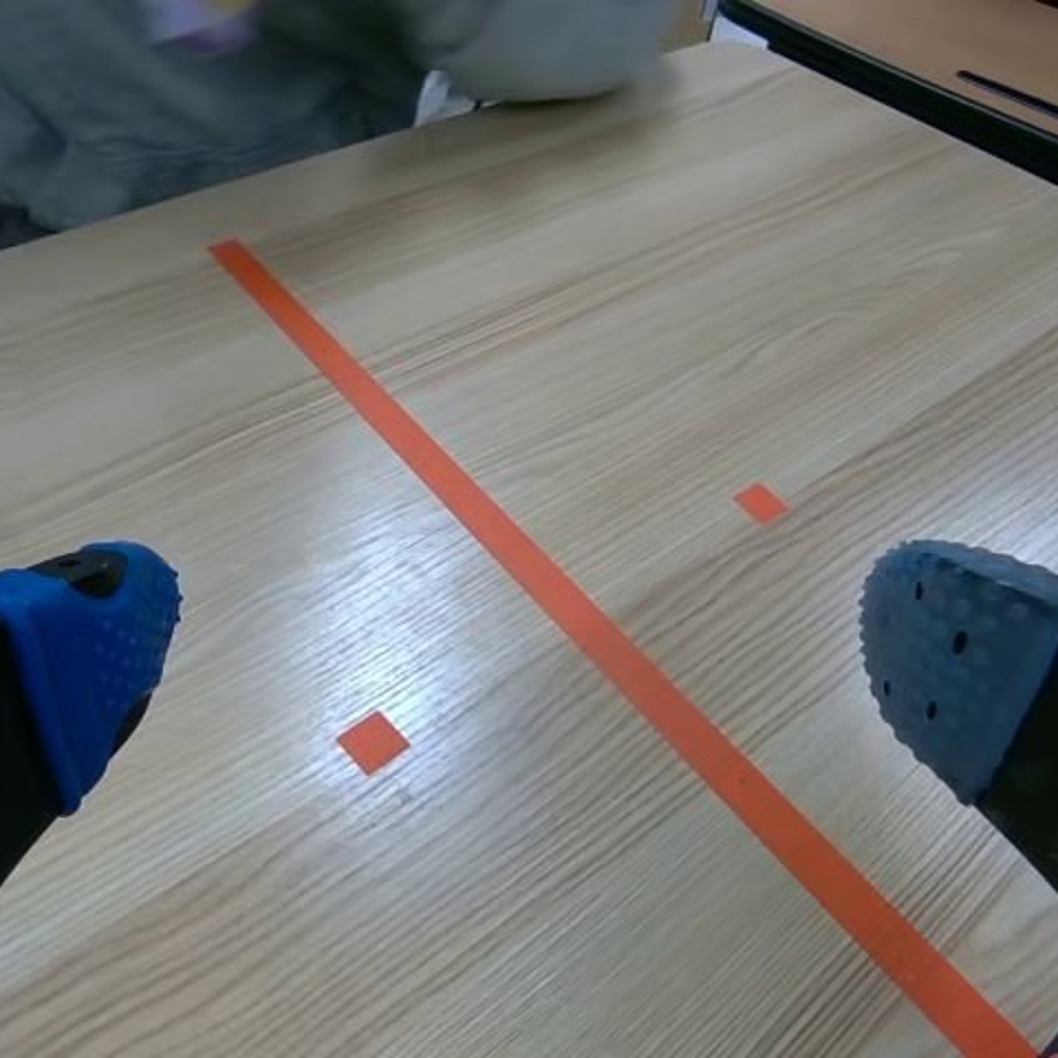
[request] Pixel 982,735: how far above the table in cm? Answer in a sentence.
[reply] Its height is 21.1 cm.
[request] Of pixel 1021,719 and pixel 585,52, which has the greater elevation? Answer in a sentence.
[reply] It's pixel 1021,719.
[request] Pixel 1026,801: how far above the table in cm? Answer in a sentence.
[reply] It's 21.0 cm up.
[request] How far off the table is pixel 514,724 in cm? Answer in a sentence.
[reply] Its height is 0.0 cm.
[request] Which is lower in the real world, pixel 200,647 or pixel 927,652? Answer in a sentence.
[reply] Pixel 200,647 is lower.
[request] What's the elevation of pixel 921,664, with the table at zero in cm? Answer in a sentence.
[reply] Its height is 20.8 cm.
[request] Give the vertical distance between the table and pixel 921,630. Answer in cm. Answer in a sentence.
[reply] Its height is 21.0 cm.
